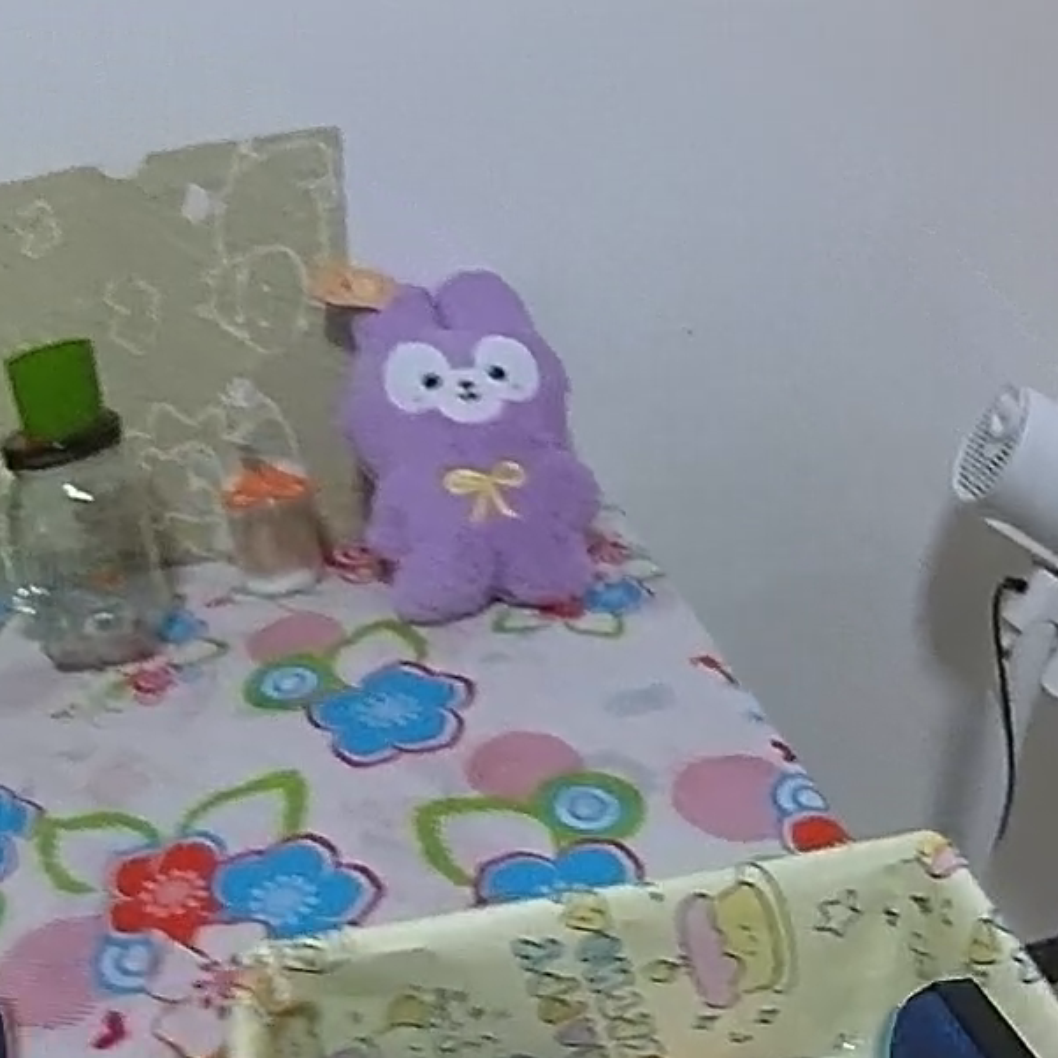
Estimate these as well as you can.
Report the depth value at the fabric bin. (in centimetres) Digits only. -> 28
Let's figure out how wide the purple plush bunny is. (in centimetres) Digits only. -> 13
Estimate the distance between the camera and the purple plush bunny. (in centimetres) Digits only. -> 61
